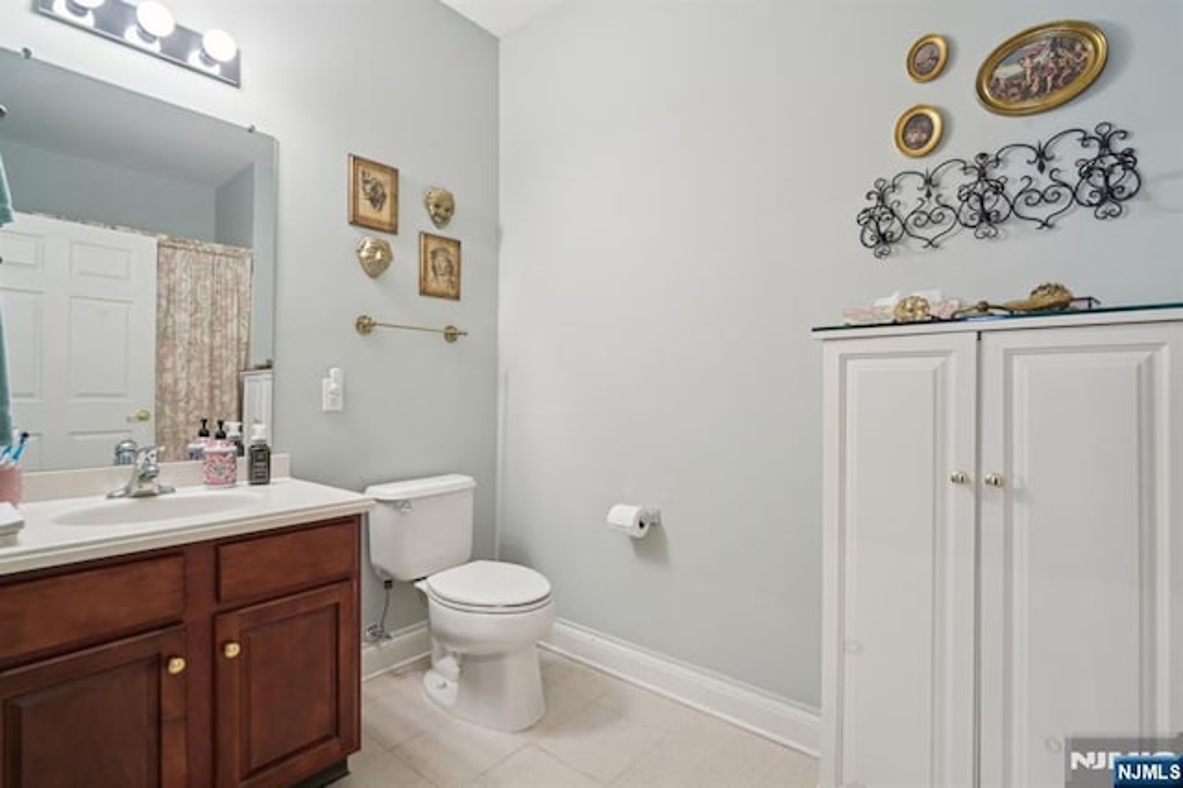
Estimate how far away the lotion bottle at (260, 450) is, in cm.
176.9
